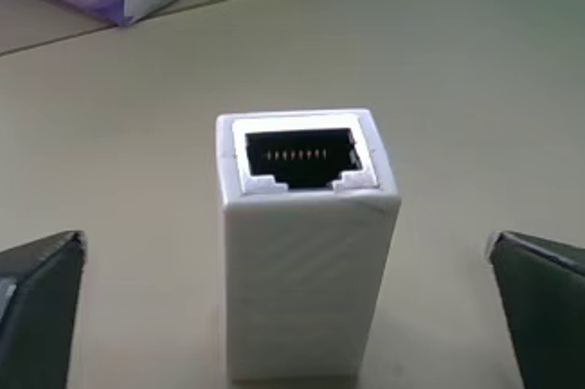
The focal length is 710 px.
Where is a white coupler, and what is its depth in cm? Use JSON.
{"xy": [301, 247], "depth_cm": 8.6}
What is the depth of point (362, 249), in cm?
8.7
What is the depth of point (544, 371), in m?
0.09
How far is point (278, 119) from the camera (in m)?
0.09
